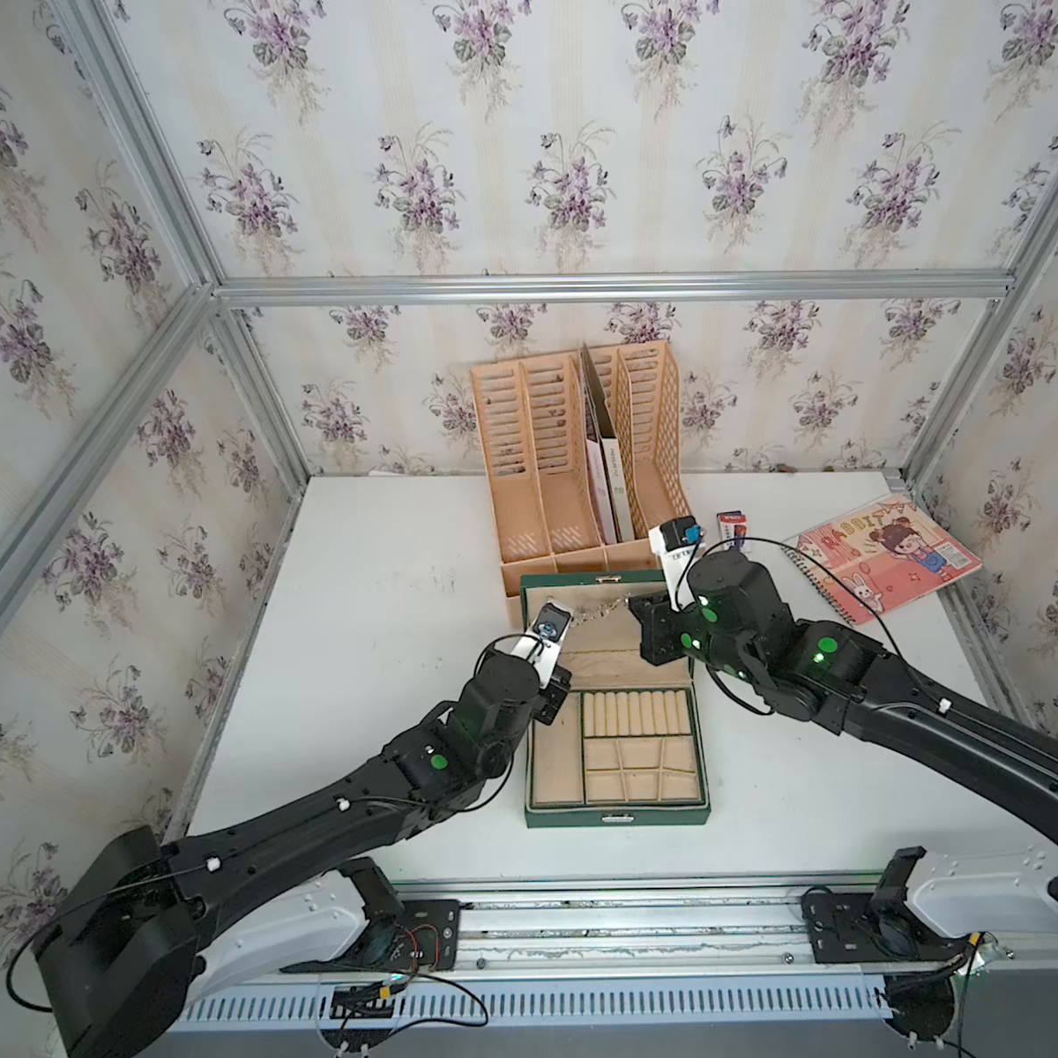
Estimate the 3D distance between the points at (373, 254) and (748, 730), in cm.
87.9
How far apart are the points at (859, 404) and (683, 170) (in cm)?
53.1
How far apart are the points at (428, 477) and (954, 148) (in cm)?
98.0
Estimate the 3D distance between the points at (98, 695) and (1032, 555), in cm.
128.6
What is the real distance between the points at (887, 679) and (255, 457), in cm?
104.4
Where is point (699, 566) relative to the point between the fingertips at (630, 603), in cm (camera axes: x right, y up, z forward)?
5.0, 5.2, -17.4
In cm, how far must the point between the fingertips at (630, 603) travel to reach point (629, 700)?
19.4
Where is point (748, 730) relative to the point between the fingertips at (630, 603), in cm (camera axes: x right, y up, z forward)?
17.6, -19.6, 15.4
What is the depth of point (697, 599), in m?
0.563
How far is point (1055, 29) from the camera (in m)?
0.757
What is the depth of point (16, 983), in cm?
41.5
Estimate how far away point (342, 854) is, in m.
0.515
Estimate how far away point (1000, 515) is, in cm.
104.7
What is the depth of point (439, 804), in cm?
57.1
